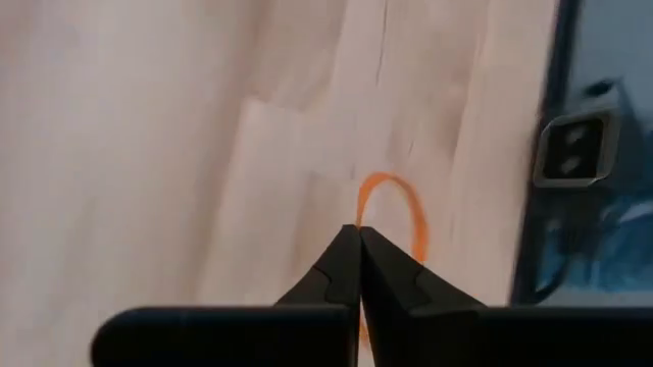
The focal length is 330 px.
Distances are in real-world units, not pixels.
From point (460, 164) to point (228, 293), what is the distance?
0.544 ft

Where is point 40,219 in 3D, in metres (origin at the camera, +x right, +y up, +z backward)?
(-0.156, -0.018, -0.176)

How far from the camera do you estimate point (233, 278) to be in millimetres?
190

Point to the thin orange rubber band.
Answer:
(402, 208)

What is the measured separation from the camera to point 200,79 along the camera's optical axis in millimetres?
194

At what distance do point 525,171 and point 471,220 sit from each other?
5.3 centimetres

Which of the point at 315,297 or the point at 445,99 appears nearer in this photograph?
the point at 315,297

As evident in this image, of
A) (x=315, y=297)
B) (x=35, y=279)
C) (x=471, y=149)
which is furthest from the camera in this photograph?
(x=471, y=149)

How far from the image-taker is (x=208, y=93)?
19.4 cm

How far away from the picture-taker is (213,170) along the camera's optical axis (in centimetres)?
19.2

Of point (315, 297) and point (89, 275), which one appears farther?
point (89, 275)

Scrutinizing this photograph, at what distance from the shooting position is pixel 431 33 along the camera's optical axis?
0.720 ft

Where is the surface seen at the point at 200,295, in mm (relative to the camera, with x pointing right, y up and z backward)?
(-73, -62, -187)

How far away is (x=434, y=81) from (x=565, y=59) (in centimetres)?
10.4

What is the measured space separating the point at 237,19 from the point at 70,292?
0.593ft

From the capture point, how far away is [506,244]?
0.718 feet

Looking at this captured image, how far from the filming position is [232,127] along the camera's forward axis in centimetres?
19.5

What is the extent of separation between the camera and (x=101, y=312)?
0.586 ft
